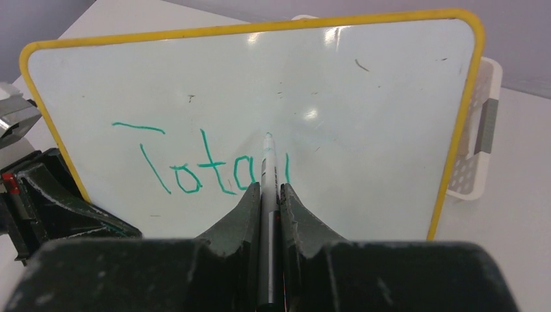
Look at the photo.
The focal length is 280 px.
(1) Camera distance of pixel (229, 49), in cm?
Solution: About 20.1 cm
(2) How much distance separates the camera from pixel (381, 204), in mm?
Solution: About 256 mm
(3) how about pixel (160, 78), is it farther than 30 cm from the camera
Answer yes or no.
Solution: No
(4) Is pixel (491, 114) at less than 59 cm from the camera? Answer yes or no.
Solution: Yes
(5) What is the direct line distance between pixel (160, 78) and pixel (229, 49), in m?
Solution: About 0.060 m
